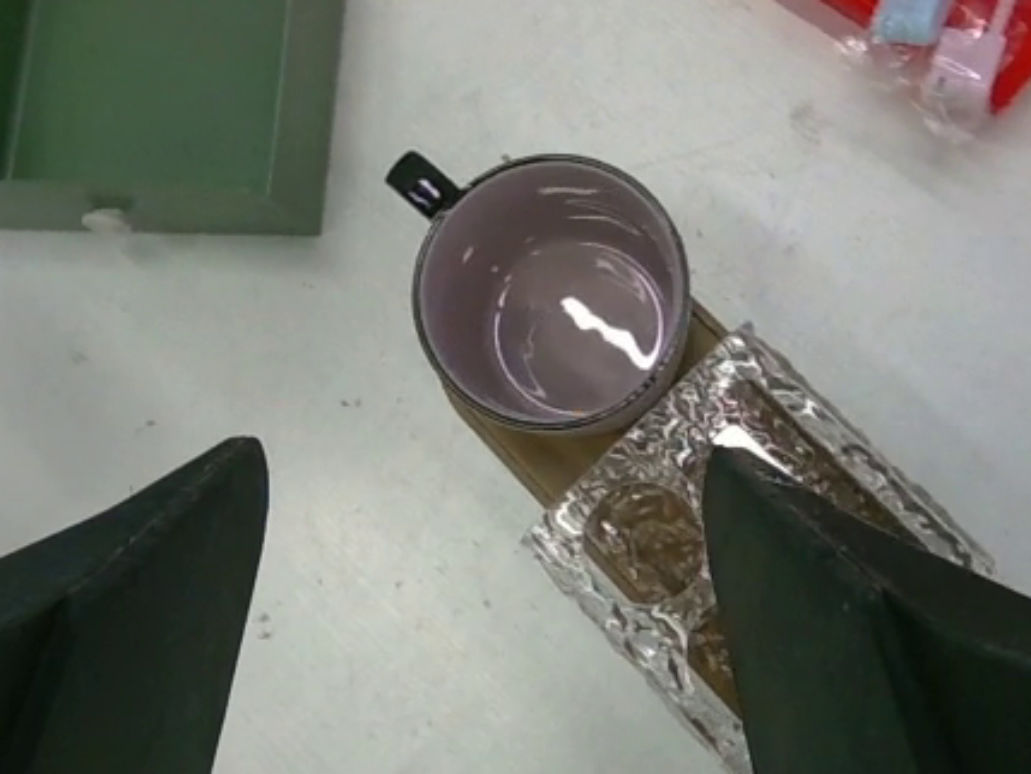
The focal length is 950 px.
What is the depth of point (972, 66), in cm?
33.6
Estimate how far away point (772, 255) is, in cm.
40.1
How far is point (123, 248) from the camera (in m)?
0.47
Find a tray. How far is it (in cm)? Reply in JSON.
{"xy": [133, 61], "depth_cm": 48.3}
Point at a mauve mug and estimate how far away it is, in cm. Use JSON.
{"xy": [549, 268], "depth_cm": 39.1}
